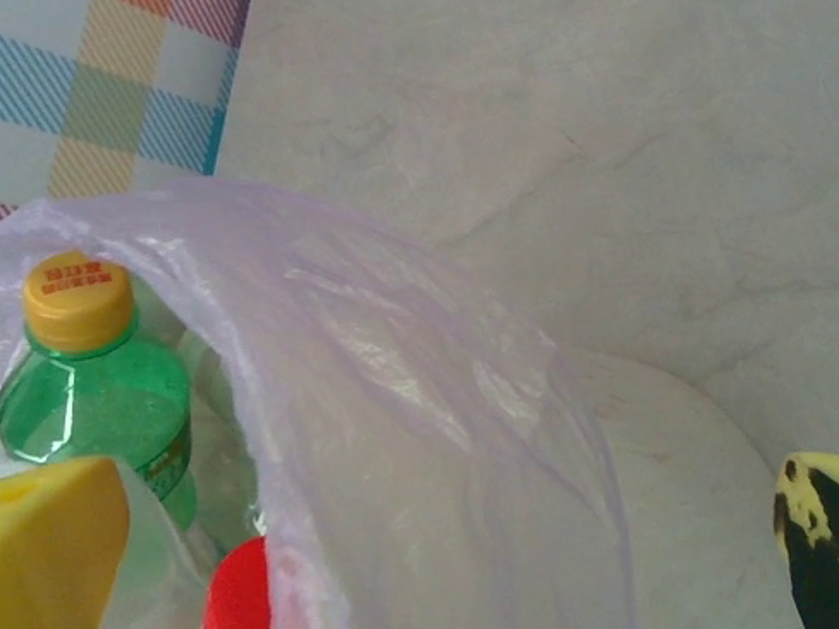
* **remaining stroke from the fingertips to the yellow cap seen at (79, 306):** 10 cm.
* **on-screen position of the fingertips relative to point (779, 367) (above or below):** Below.
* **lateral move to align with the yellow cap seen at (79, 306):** 11 cm left.
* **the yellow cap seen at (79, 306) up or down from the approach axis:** Down.
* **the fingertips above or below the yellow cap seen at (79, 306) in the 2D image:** Below.
